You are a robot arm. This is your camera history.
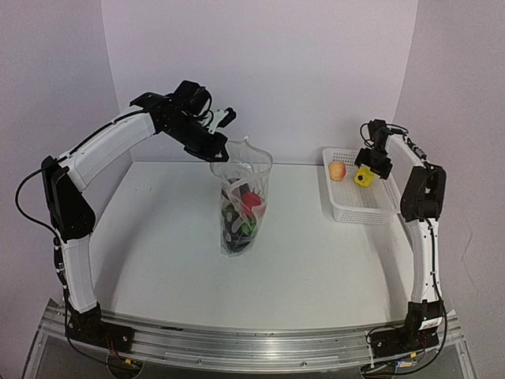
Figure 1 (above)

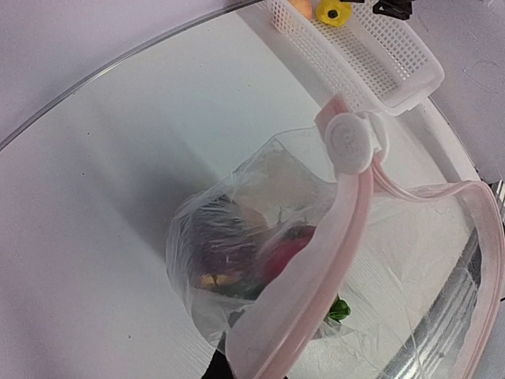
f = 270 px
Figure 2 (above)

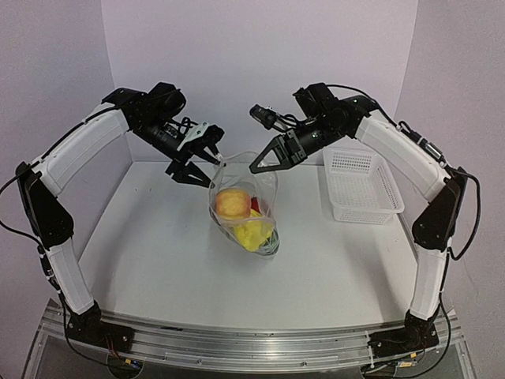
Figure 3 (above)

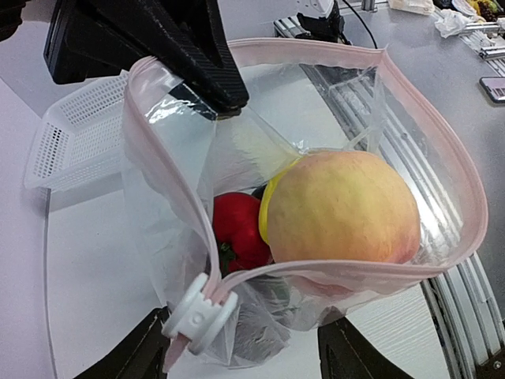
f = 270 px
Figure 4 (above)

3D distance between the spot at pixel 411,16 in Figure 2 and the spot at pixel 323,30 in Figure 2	22.4 cm
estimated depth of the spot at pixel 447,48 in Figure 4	51.8 cm
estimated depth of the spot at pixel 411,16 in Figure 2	45.1 cm
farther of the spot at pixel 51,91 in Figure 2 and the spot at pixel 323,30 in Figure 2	The spot at pixel 323,30 in Figure 2
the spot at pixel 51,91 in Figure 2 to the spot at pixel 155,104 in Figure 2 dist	19.8 cm
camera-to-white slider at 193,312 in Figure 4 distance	6.8 cm
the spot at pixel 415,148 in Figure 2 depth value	46.8 cm
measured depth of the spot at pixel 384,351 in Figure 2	35.4 cm
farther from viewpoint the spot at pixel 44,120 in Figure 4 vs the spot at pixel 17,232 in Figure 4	The spot at pixel 44,120 in Figure 4
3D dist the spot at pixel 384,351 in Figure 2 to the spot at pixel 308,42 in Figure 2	53.8 cm
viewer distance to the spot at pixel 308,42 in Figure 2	39.8 cm
